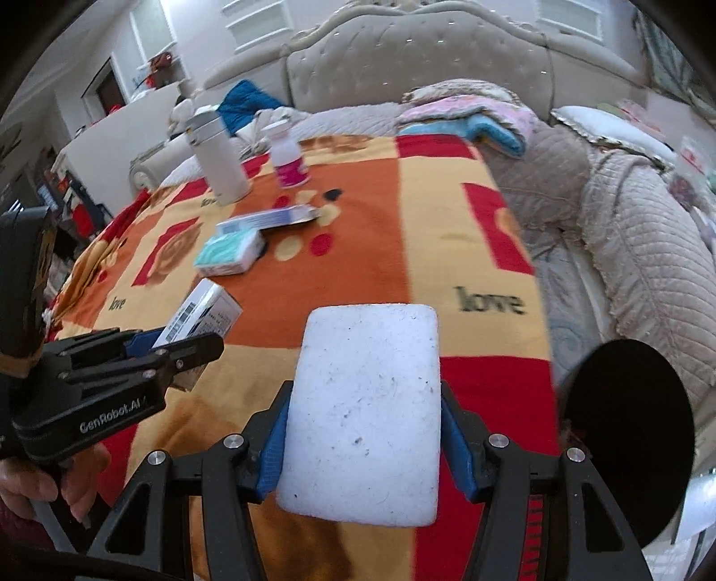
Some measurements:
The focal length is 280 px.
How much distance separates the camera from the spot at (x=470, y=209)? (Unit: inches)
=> around 10.8 in
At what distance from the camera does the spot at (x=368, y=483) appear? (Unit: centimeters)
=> around 7.6 cm
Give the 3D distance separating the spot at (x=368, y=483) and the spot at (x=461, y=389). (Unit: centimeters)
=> around 10.9 cm
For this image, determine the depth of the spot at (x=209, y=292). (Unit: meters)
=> around 0.161 m
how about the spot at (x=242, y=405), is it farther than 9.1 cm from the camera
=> yes
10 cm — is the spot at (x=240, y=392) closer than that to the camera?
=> no
